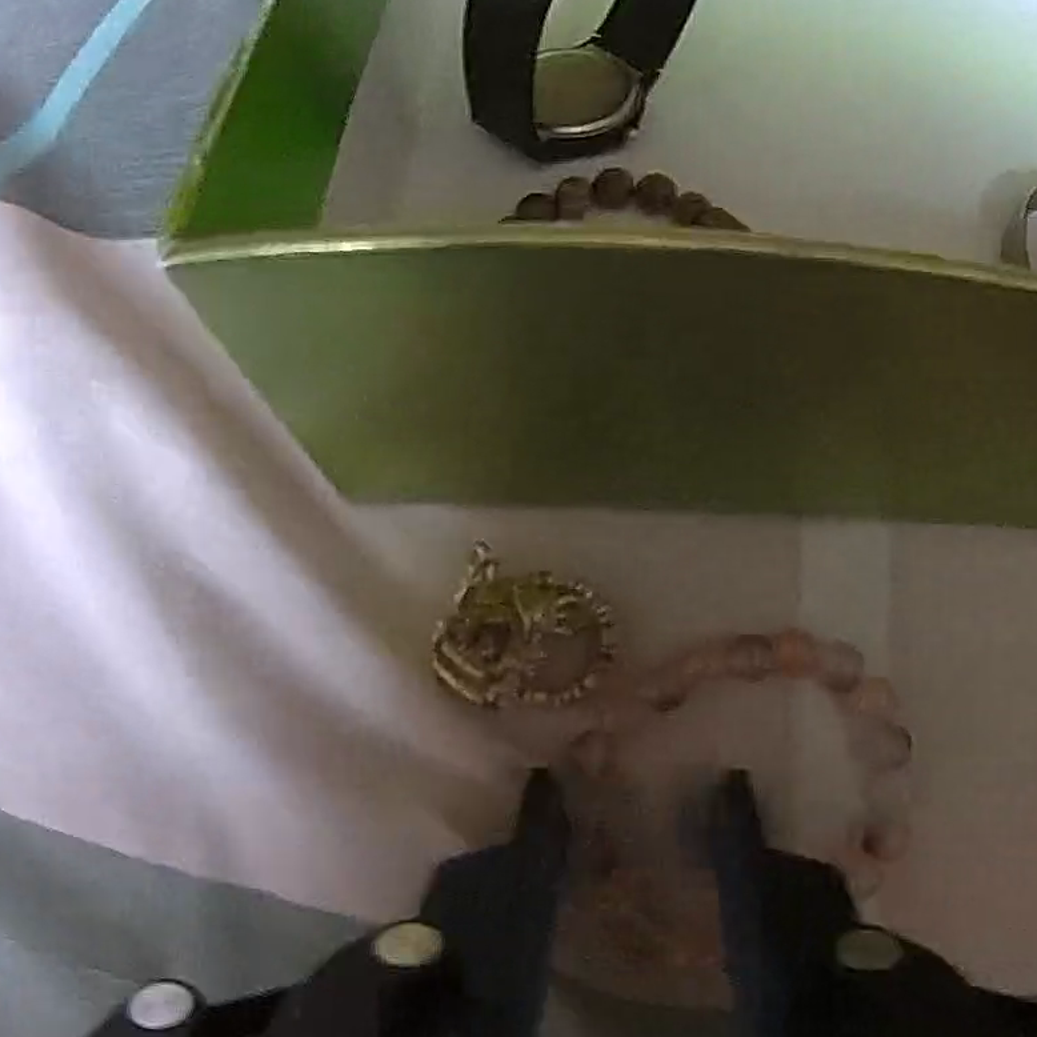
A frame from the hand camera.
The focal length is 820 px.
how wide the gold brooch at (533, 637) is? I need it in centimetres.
Roughly 2.5 cm.

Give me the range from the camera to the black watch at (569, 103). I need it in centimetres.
Roughly 14.9 cm.

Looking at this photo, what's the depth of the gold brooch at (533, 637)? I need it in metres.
Roughly 0.127 m.

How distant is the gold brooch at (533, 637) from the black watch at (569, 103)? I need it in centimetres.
Roughly 11.1 cm.

